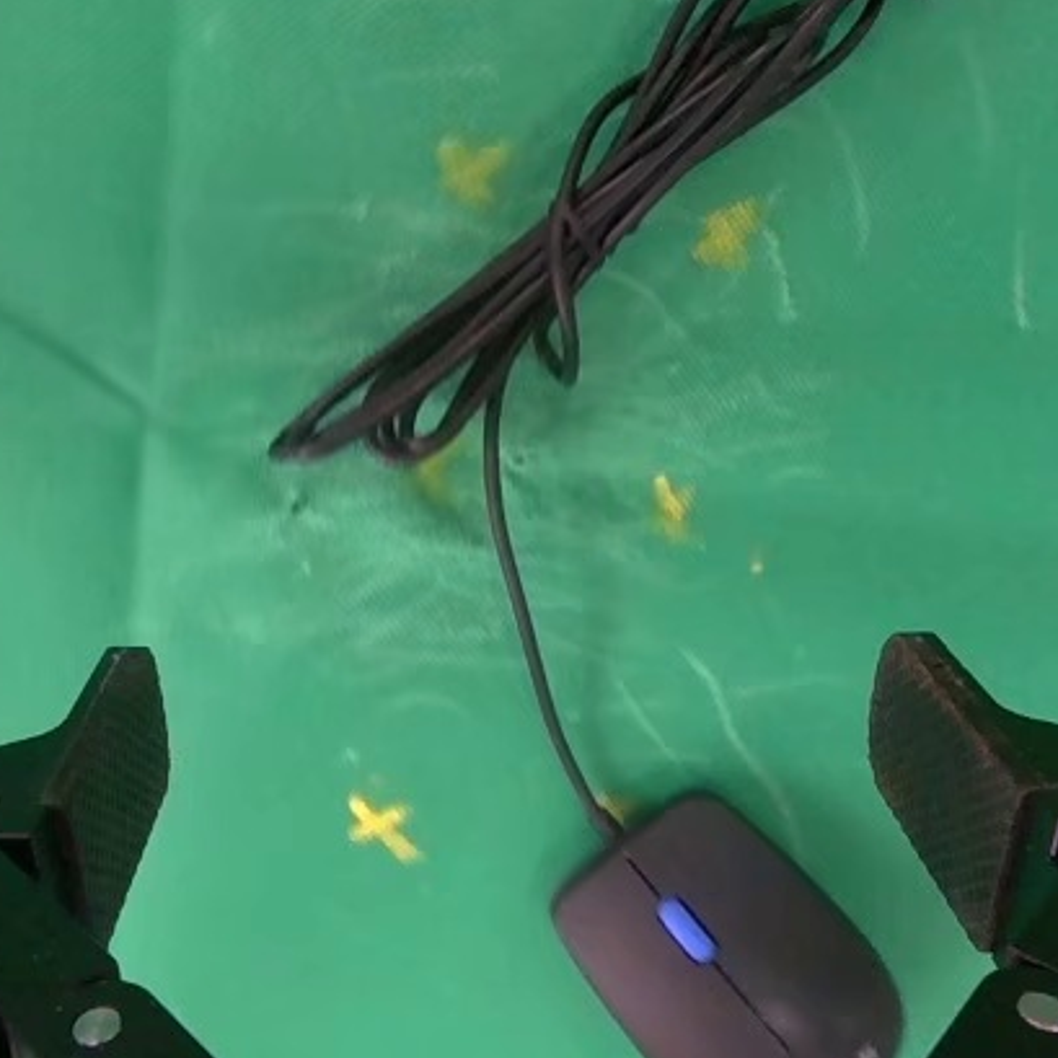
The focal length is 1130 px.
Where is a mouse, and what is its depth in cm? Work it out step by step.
Location: (738, 976)
Edges: (642, 1055), (826, 896)
Apparent size = √((826 − 642)² + (1055 − 896)²) = 243 px
Actual size ≈ 6.3 cm
Distance = focal length × actual size ÷ apparent size = 1130 × 6.3 ÷ 243 = 29.3 cm
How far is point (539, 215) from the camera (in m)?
0.228
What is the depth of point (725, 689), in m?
0.275
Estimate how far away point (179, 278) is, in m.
0.221
